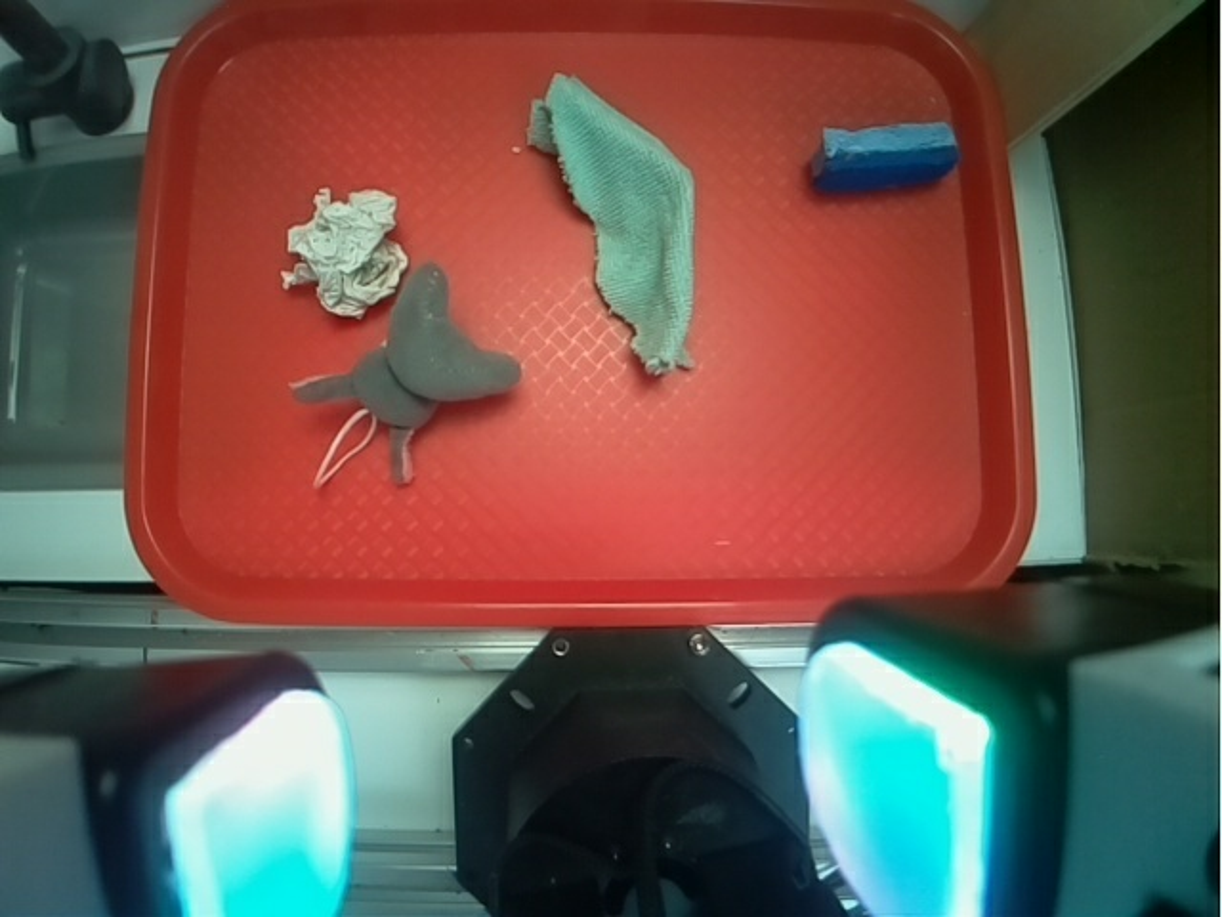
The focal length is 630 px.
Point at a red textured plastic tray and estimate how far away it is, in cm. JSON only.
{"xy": [802, 459], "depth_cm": 28.6}
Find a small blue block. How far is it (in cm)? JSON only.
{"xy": [884, 157], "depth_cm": 27.2}
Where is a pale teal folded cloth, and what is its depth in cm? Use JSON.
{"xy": [631, 213], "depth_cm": 27.2}
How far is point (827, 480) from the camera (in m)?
0.286
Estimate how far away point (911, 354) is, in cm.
29.1
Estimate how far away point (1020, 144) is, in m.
0.307
